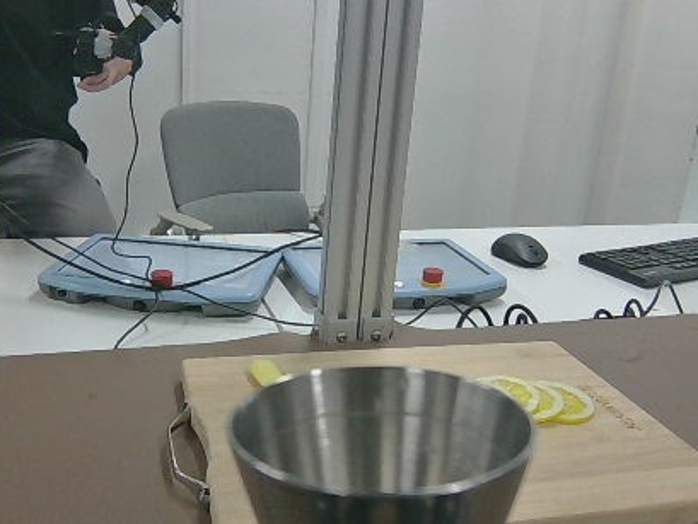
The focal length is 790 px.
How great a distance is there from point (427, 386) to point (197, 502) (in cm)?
35.7

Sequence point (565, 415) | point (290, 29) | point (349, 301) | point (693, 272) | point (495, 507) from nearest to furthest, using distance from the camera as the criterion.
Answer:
point (495, 507)
point (565, 415)
point (349, 301)
point (693, 272)
point (290, 29)

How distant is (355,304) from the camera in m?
0.69

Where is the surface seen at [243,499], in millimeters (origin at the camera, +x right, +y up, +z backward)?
(-60, -134, -444)

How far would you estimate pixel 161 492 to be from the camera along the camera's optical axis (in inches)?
18.65

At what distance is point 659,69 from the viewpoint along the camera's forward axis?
8.002 ft

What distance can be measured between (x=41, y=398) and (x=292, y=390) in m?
0.49

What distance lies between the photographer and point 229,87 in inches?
99.52

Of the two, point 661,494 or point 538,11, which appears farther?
point 538,11

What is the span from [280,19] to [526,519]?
7.471ft

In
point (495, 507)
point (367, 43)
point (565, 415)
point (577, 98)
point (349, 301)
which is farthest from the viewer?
point (577, 98)

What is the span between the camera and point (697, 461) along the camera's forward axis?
1.736 ft

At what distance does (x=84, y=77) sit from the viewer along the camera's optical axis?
52.32 inches

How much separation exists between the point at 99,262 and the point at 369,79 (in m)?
0.61

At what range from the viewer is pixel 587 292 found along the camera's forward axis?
3.996 ft

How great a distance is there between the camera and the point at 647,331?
2.618 ft

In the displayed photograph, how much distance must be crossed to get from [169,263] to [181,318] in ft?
0.44

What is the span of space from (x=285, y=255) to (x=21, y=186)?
0.54 m

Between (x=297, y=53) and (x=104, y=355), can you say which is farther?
(x=297, y=53)

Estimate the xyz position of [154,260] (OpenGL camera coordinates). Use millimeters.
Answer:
(-277, 2, -1120)

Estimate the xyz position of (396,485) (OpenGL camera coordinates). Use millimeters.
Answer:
(9, -43, -153)

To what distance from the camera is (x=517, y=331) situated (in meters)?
0.77

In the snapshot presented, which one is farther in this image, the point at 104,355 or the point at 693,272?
the point at 693,272
